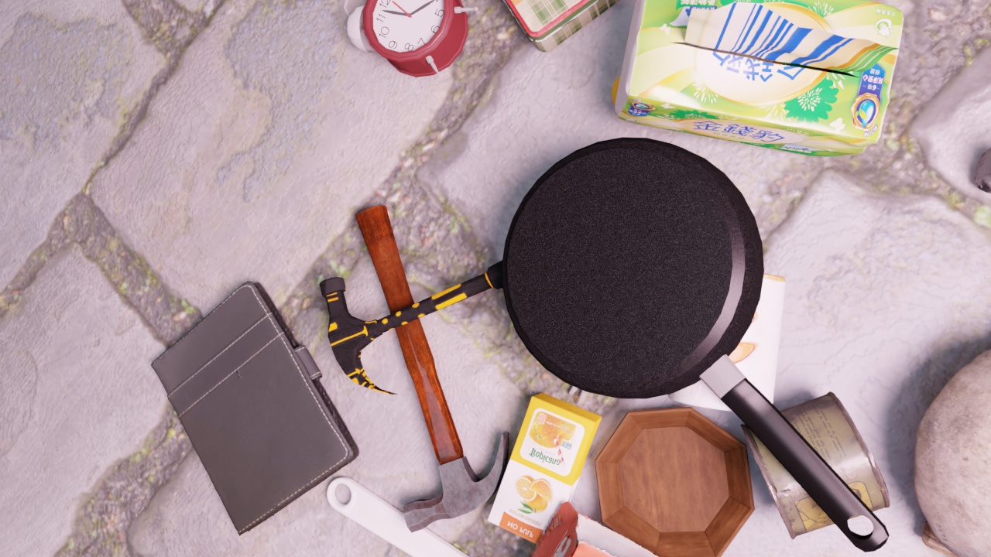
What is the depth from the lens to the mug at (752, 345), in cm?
56.6
